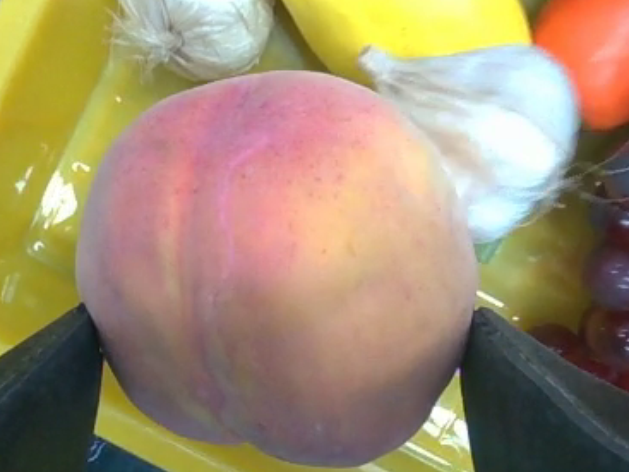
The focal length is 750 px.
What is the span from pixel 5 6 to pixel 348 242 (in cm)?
12.0

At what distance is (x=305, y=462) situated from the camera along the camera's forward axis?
130 mm

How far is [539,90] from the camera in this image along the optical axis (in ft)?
0.545

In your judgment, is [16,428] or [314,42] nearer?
[16,428]

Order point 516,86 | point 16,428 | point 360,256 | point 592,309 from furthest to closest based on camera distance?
1. point 592,309
2. point 516,86
3. point 360,256
4. point 16,428

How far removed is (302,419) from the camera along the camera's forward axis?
0.122m

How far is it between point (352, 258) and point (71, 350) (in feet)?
0.164

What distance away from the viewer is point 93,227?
13.0cm

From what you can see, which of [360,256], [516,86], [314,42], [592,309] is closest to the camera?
[360,256]

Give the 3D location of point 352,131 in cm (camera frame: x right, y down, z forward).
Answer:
(0.6, -1.8, 12.5)

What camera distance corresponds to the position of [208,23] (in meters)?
0.199

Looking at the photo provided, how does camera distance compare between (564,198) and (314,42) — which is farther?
(564,198)

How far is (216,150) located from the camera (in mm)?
123

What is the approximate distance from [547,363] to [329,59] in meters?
0.121

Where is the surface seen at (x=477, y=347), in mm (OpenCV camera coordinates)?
(29, 20, 133)

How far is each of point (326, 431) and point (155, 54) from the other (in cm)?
12.4

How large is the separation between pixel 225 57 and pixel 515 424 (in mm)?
137

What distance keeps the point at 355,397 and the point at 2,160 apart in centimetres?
13.2

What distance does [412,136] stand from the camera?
0.436ft

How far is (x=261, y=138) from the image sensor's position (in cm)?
12.3

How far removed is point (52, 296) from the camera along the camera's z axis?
0.761 feet

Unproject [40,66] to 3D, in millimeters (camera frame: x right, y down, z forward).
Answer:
(-74, -45, 196)

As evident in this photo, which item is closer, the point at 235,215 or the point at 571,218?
the point at 235,215
